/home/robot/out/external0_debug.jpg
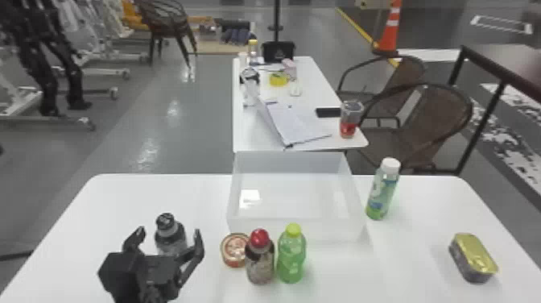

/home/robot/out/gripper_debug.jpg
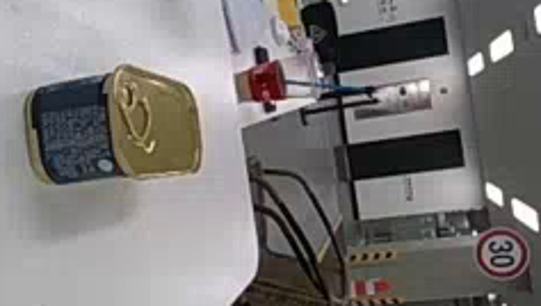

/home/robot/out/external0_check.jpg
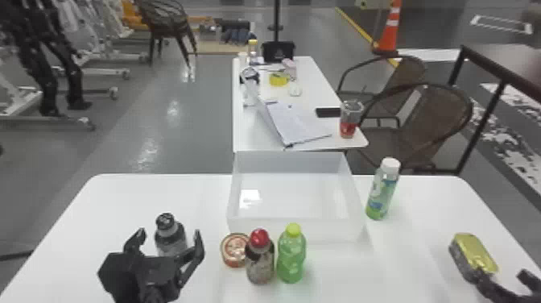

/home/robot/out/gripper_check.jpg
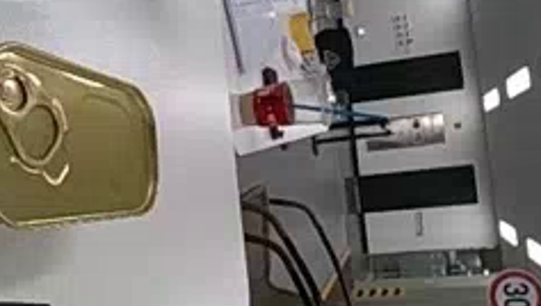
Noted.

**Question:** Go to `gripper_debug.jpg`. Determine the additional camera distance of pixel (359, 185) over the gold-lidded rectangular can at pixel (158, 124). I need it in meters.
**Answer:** By about 8.9 meters.

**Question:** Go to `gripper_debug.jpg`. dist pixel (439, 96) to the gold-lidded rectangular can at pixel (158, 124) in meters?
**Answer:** Straight line: 9.0 meters.

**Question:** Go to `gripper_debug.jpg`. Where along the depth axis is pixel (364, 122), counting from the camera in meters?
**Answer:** 9.0 meters, roughly.

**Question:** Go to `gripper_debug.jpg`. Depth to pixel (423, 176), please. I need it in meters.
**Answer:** The camera is 8.9 meters from pixel (423, 176).

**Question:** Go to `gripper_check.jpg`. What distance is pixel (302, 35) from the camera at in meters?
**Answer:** Pixel (302, 35) sits about 1.5 meters away.

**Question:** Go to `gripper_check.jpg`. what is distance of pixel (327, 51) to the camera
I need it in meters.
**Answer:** 1.8 meters.

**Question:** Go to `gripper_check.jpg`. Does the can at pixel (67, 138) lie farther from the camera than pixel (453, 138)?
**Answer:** No

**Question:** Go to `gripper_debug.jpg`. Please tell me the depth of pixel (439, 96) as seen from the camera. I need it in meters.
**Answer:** Estimated at 8.7 meters.

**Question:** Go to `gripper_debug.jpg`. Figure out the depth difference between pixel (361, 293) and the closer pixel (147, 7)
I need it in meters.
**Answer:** Looks like 4.2 meters.

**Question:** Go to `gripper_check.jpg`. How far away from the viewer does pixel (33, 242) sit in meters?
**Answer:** That's 0.2 meters.

